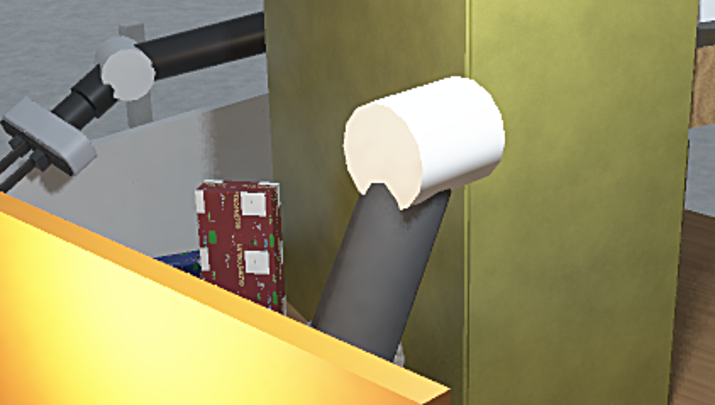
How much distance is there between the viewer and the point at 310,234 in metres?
1.474

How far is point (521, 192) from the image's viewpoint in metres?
1.137

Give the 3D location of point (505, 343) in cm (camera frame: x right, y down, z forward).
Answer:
(13.3, 12.6, 118.5)

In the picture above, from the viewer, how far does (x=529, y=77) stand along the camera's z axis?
1.102 meters

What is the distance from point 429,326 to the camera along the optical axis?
4.032 feet

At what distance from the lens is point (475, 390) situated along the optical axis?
1188 millimetres

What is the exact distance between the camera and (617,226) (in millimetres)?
1196

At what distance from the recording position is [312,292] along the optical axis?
59.15 inches

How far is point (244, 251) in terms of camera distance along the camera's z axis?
144.2 cm

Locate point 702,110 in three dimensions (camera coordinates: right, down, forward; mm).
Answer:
(314, -83, 1211)

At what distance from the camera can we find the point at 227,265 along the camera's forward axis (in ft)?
4.764

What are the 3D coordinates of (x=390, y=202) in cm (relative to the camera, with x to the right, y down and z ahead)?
(2.3, 0.0, 91.8)
